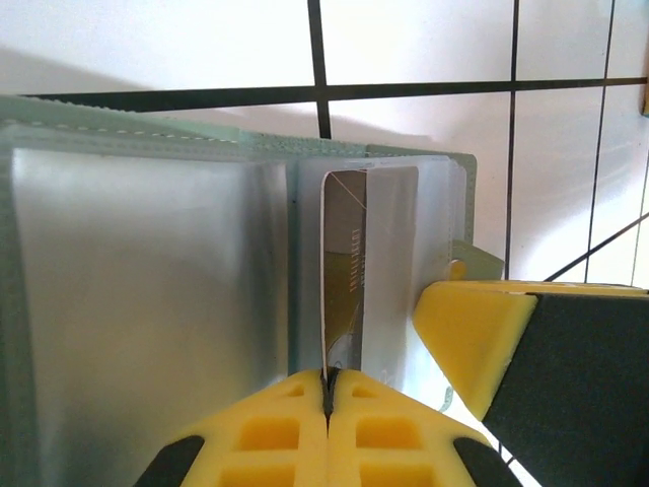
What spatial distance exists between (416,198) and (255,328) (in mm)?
62

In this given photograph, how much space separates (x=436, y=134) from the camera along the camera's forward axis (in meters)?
0.137

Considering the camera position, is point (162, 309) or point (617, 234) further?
point (617, 234)

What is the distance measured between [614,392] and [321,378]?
0.066 meters

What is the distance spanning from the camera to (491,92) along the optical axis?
15.3 centimetres

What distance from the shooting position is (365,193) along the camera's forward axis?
106 millimetres

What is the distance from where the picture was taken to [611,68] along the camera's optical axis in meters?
0.221

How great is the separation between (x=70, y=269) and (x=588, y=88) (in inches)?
9.62

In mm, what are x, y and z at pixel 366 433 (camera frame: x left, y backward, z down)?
(-8, -68, 32)

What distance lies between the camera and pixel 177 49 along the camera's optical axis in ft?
0.269

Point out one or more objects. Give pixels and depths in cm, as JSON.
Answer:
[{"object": "tan card", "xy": [342, 269], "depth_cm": 10.4}]

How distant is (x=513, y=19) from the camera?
0.154m

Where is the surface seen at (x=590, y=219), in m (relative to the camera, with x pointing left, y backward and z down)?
(-0.162, -0.241, -0.016)

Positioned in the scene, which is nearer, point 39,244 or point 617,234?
point 39,244

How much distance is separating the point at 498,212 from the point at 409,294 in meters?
0.072

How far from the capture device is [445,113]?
0.138 meters

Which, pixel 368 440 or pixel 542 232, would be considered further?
pixel 542 232

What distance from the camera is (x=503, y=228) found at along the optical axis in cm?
17.7
